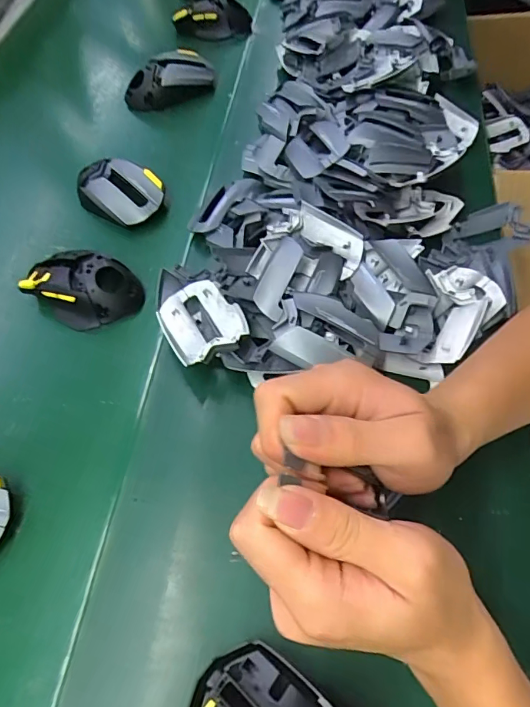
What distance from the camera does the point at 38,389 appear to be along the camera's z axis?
401mm

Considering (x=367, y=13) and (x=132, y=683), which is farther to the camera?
(x=367, y=13)

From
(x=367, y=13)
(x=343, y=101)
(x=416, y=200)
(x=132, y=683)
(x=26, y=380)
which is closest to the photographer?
(x=132, y=683)

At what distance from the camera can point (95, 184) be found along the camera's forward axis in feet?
1.587

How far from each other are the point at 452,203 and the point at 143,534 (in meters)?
0.401

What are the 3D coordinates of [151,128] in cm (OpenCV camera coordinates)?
(-15.1, -29.8, 61.7)

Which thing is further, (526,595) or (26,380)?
(526,595)

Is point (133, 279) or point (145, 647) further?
point (133, 279)

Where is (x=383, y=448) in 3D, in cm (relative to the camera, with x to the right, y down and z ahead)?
(5.2, 4.2, 20.3)

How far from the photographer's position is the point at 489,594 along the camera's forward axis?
0.475 meters

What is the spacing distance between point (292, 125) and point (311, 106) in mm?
27

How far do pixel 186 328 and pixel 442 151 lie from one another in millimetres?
314

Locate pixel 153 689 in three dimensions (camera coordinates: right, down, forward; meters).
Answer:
(-0.066, 0.201, 0.279)

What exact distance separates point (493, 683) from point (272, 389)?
0.503 ft

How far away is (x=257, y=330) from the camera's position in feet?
1.276

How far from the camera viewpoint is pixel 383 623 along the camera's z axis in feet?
0.577

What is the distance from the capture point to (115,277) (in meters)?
0.424

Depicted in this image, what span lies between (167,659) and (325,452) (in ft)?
0.622

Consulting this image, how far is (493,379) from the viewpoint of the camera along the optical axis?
0.282 meters

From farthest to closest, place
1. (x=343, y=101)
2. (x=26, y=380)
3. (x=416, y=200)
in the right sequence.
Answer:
(x=343, y=101) → (x=416, y=200) → (x=26, y=380)

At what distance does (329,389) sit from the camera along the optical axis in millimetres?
211

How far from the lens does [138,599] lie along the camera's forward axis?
0.303 m

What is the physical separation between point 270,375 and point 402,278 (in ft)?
0.431
